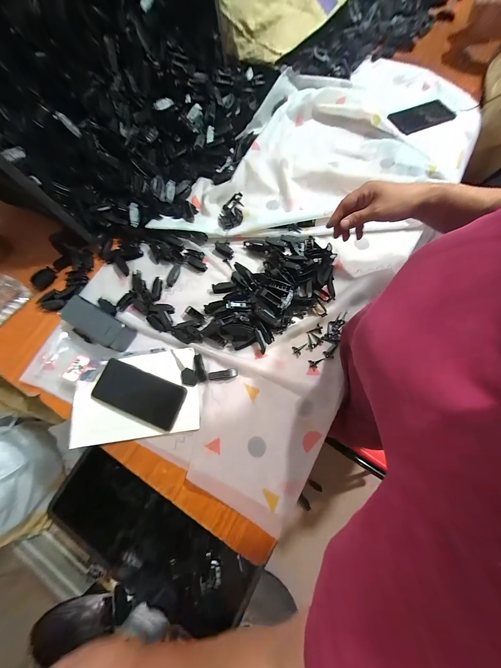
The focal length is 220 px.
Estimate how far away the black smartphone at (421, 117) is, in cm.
53.1
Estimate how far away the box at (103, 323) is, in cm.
42.7
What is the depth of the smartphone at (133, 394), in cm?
40.1
